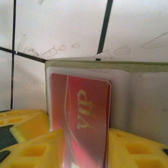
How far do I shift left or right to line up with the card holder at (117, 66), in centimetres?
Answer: Roughly 2.1 centimetres right.
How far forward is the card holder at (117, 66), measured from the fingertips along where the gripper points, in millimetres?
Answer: About 19 millimetres.
